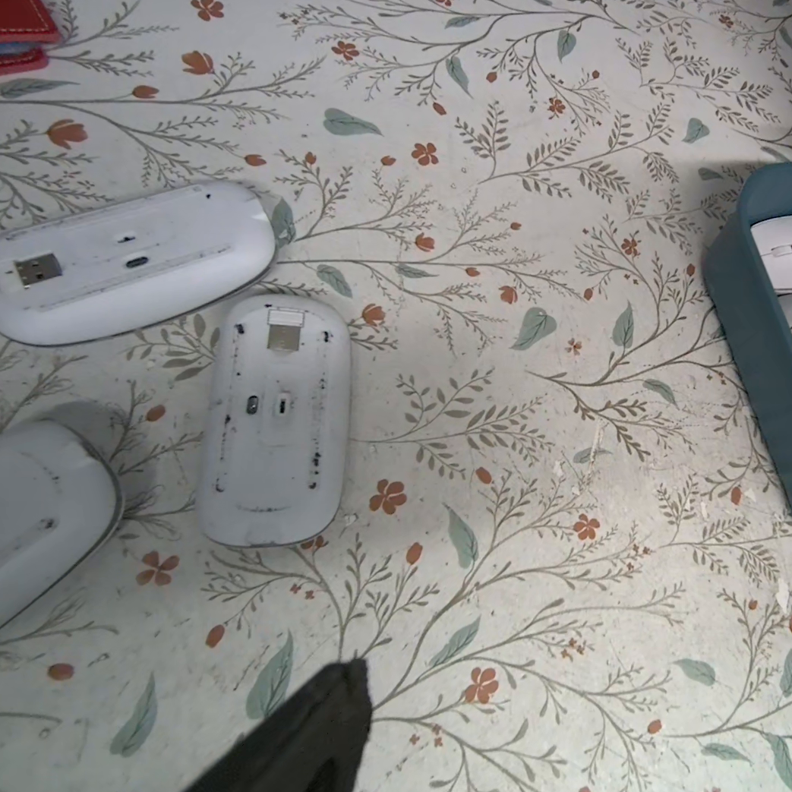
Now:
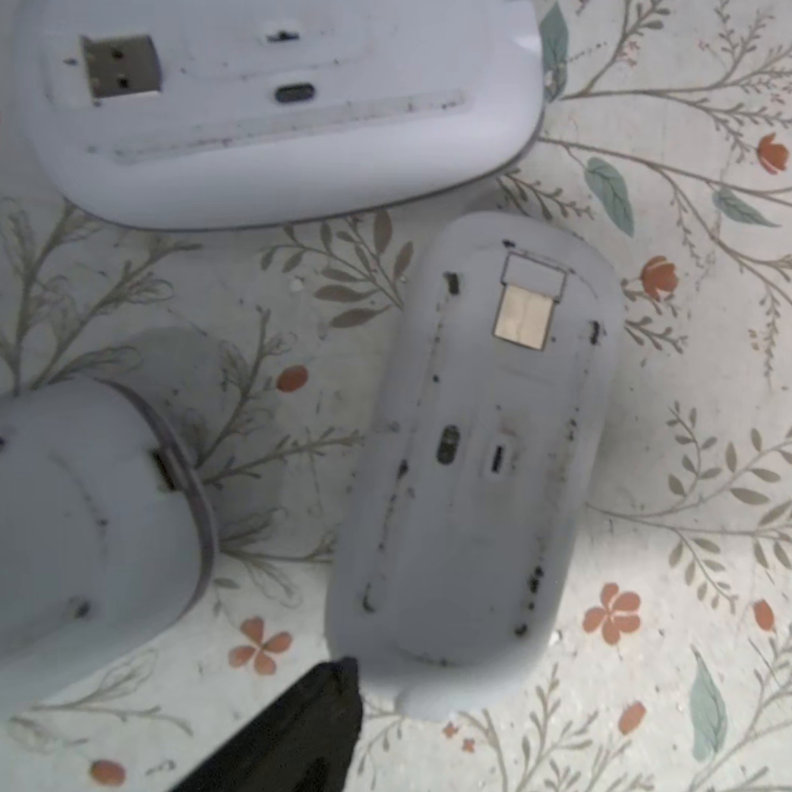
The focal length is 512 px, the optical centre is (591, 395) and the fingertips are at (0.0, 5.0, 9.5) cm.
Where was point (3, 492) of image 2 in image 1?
out of view
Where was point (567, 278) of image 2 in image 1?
[305, 314]
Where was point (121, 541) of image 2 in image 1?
[68, 485]
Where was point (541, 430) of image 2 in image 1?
[304, 387]
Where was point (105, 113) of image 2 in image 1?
[32, 290]
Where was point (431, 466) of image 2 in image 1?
[244, 415]
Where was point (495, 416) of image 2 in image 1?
[276, 386]
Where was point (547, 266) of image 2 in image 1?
[292, 311]
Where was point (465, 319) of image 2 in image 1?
[250, 343]
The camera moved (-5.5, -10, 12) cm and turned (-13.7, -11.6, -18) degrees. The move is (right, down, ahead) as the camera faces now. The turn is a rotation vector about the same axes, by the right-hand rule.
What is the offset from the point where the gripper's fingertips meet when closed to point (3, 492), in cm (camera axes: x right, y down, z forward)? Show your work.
Same point in image 1: out of view, so can't triangulate
Estimated depth ≈ 9.7 cm
Right of the camera = (x - centre x) * depth / focal length = (3 - 591) * 9.7 / 512 = -11.1 cm
Down from the camera = (y - centre y) * depth / focal length = (492 - 395) * 9.7 / 512 = 1.8 cm
Offset = (right, down, depth) - fingertips = (-11.1, 1.8, 9.7) - (0.0, 5.0, 9.5) = (-11.1, -3.2, 0.2) cm
Would the fingertips close on that exact spot? no
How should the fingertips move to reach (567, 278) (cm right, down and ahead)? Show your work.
Same point in image 1: (305, 314)
Lens distortion: small
Corrected for the turn = (305, 314) rotated by (13.7, 11.6, 18) degrees = (466, 124)
Parallax in y = 124 - 278 = -154 px
Pixels from centre = 124 - 395 = -271 px
Depth = (focal length * move down - pixels from centre * move ahead) / parallax = (512 * (-10) - (-271) * 12) / (-154) = (-5120 - (-3252)) / (-154) = -1868 / (-154) = 12.1 cm
Right of the camera ≈ -0.6 cm
Down from the camera ≈ -2.6 cm
Offset = (right, down, depth) - fingertips = (-0.6, -2.6, 12.1) - (0.0, 5.0, 9.5) = (-0.6, -7.6, 2.6) cm
Would the fingertips close on that exact spot? no
